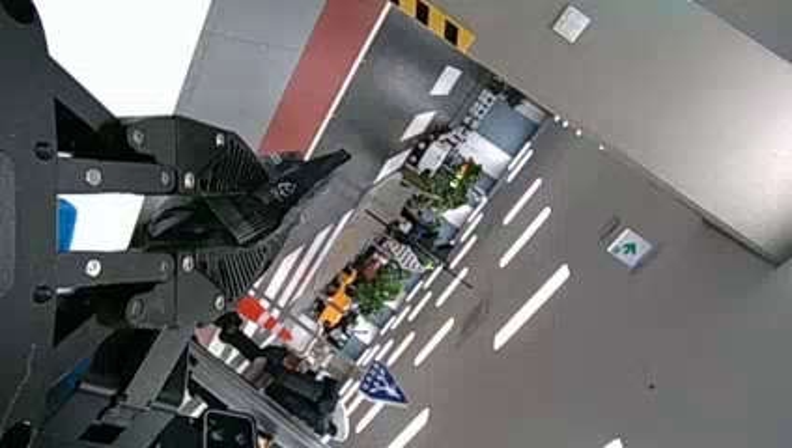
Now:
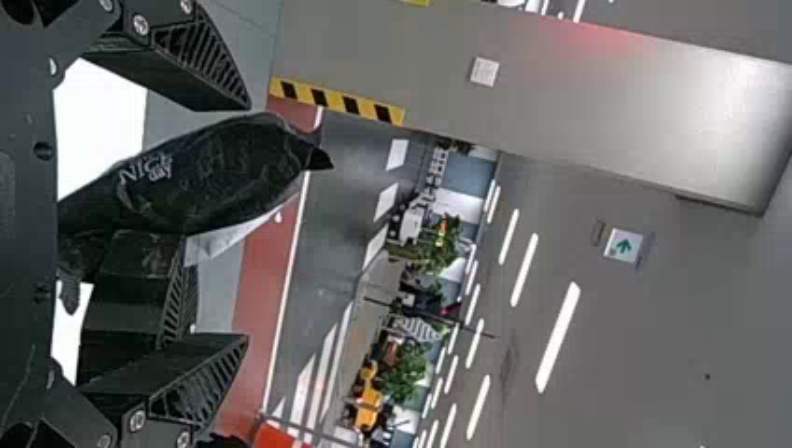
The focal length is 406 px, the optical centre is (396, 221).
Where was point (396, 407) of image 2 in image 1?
[360, 317]
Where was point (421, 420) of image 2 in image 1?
[378, 336]
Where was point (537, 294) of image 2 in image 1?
[527, 263]
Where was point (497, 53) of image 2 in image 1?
[588, 8]
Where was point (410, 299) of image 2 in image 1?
[406, 226]
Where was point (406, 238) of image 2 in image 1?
[424, 168]
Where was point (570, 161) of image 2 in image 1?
[617, 148]
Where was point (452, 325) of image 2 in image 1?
[437, 264]
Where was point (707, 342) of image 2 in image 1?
[665, 359]
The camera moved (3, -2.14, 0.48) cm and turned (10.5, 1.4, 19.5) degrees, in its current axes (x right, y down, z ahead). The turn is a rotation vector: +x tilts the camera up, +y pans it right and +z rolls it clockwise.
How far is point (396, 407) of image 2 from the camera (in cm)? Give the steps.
In image 1: (360, 317)
Lens distortion: small
With the camera's turn undone = (360, 317) rotated by (-10.5, -1.4, -19.5) degrees = (397, 408)
Disparity in x = 397 − 396 = 1 px, too small to triangulate
Estimated depth ≈ 847.0 cm
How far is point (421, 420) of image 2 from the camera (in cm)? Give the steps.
In image 1: (378, 336)
Lens distortion: small
With the camera's turn undone = (378, 336) rotated by (-10.5, -1.4, -19.5) degrees = (422, 421)
Disparity in x = 422 − 421 = 1 px, too small to triangulate
Estimated depth ≈ 848.0 cm
